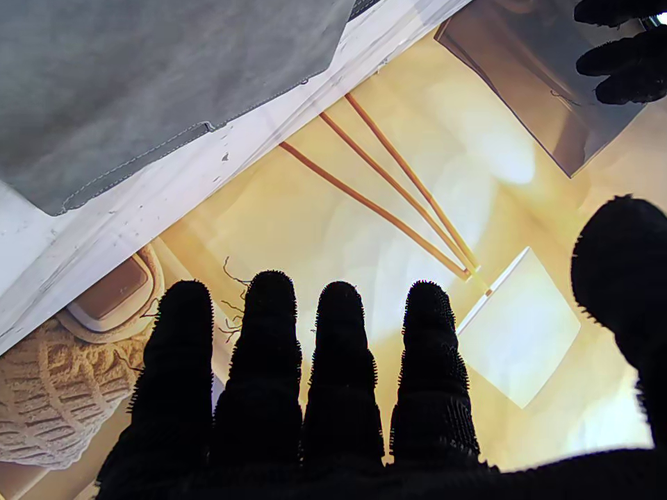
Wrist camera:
**closer one? the surface at <151, 328> / the surface at <242, 182>**
The surface at <151, 328> is closer to the camera.

**How far is the surface at <501, 26> beyond the surface at <361, 139> as seen from the camera? Roughly is fine.**
The surface at <501, 26> is farther by 6 inches.

**Depth reading at the surface at <451, 273>? Roughly is fine.**
Roughly 24 inches from the viewpoint.

**How far back from the lens is the surface at <445, 204>? Roughly is fine.**
Roughly 25 inches.

**What is the Euclidean distance between the surface at <361, 139> and the surface at <544, 248>? Roughly is fine.**
I get 14 inches.

**Could you check if the surface at <544, 248> is closer to the camera than 18 inches?**
nope

**Can you estimate how far the surface at <242, 182> is from the surface at <501, 26>? Roughly is fine.**
Just about 25 inches.

